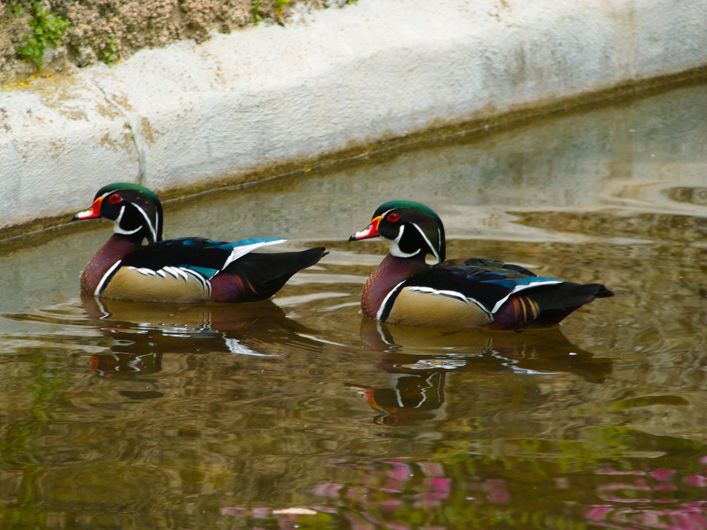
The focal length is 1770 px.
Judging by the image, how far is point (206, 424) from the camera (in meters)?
7.42

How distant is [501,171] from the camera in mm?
14625

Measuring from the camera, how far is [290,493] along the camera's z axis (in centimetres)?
643

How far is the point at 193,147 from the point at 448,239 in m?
2.92

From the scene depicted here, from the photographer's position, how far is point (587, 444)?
22.8 feet

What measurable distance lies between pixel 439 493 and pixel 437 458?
456 mm

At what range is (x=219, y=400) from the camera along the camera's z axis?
7.87 meters

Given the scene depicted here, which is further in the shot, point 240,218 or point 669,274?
point 240,218

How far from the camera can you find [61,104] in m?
13.0

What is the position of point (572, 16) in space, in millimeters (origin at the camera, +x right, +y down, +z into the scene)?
(2145, -2439, 17327)

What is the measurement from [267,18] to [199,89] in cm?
180

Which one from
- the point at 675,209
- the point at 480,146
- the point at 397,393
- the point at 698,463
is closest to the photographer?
the point at 698,463

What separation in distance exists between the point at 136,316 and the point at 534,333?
2.26 meters

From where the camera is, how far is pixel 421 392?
802 centimetres

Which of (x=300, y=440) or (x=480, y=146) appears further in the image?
(x=480, y=146)

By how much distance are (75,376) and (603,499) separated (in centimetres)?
304

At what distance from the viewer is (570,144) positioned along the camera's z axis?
52.0ft

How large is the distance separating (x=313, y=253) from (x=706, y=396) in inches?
122

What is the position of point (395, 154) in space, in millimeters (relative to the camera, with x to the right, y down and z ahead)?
(382, -995, 15862)

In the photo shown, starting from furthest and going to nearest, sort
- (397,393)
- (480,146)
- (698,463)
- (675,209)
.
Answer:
(480,146), (675,209), (397,393), (698,463)

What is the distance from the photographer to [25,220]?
41.3ft

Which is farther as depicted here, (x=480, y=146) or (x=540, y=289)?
(x=480, y=146)

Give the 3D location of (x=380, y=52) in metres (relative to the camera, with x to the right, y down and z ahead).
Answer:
(0.24, -1.86, 15.47)
